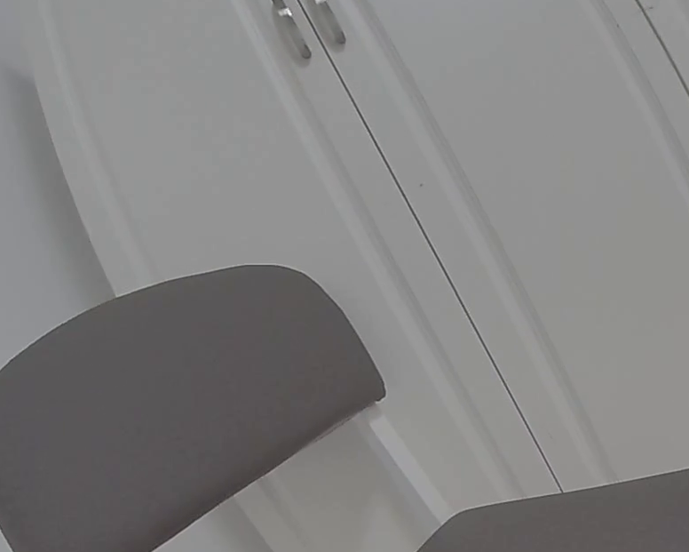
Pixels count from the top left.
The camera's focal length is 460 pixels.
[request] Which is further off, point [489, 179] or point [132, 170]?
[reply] Point [132, 170] sits farther back.
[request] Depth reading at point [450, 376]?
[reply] Approximately 21.4 inches.
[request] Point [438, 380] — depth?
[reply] Maybe 21.6 inches.
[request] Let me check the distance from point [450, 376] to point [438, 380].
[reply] 0.6 inches
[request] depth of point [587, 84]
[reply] Roughly 20.7 inches from the viewpoint.
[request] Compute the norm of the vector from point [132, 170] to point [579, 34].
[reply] Around 23.6 inches, point to point.
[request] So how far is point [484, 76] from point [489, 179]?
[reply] Looks like 5.2 inches.
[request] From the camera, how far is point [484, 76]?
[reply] Roughly 21.7 inches.
